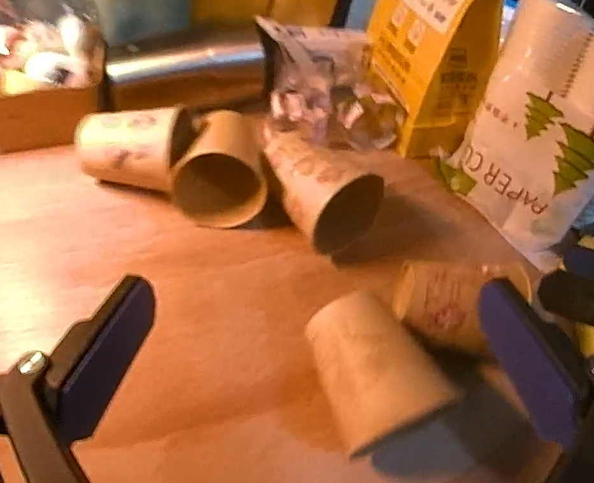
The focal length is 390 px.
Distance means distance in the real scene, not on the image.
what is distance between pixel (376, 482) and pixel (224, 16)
I'd say 0.431 m.
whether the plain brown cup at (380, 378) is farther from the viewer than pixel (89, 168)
Nope.
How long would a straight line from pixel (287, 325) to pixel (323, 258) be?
Estimated: 0.065 m.
